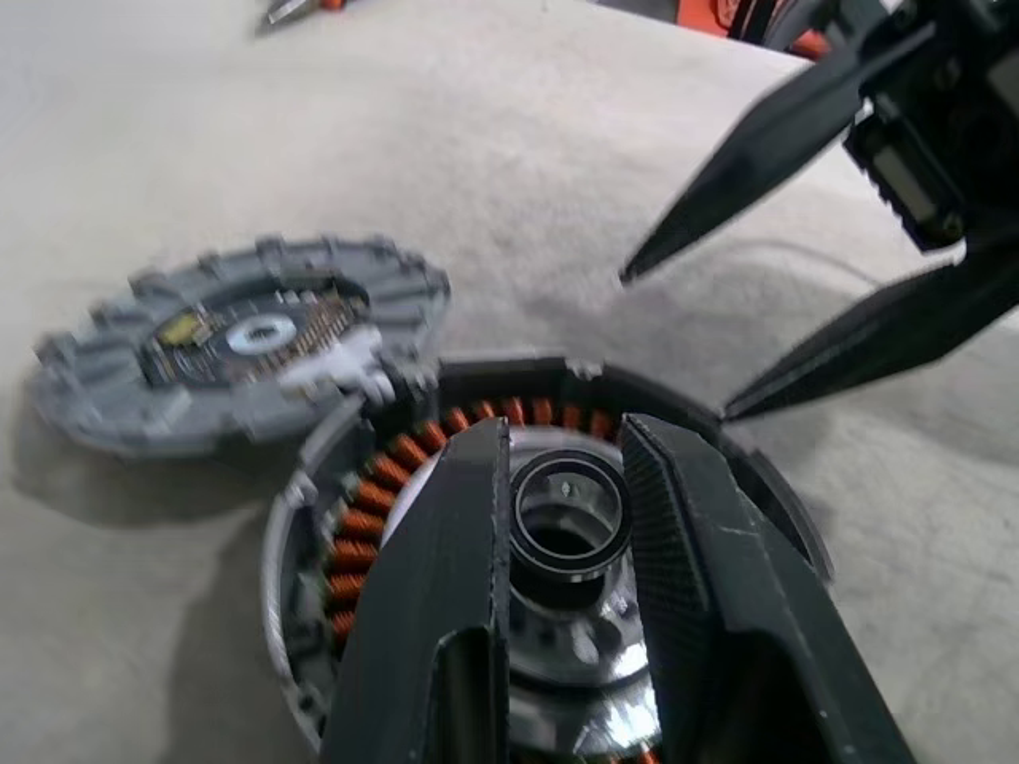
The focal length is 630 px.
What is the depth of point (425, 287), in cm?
15.8
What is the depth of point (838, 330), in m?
0.131
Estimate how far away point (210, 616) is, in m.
0.115
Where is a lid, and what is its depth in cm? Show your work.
Pixel: (203, 357)
Edges: (36, 402), (448, 291)
Size in pixels = √((448 − 36)² + (402 − 291)²) = 427 px
Actual size ≈ 9.4 cm
Depth = focal length × actual size / size in pixels = 630 × 9.4 / 427 = 13.9 cm
